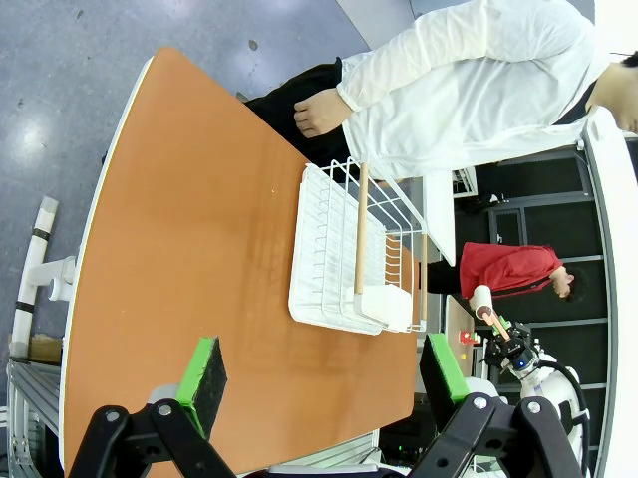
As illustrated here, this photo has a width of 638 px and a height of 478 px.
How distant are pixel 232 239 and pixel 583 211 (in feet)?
15.50

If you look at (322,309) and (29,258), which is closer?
(322,309)

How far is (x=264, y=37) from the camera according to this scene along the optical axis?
82.40 inches

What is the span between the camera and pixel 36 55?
2.925 feet

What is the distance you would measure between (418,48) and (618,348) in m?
4.06

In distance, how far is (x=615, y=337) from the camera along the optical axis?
2920 mm

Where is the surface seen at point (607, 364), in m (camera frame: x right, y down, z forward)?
(3.335, 1.394, 3.044)

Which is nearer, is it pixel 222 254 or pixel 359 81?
pixel 222 254

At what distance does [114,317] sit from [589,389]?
4.64m

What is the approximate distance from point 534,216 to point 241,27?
4067 mm

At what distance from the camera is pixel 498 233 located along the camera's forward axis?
4384 mm

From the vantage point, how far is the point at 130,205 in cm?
38.6

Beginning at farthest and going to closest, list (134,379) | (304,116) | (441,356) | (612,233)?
(612,233) > (304,116) > (134,379) > (441,356)

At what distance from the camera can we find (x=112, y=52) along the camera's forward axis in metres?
1.18

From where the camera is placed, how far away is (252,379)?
21.03 inches

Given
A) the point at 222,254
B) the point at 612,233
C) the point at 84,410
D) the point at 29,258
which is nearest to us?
the point at 84,410

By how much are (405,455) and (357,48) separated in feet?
12.34

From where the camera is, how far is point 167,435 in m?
0.08

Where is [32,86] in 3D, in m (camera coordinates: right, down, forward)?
(-1.016, -0.562, 0.899)

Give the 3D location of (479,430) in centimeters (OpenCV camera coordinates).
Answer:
(4.5, 5.2, 8.5)

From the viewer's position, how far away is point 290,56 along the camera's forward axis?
232.7cm

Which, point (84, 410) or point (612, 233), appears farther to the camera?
point (612, 233)

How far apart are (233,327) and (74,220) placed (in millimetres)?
932
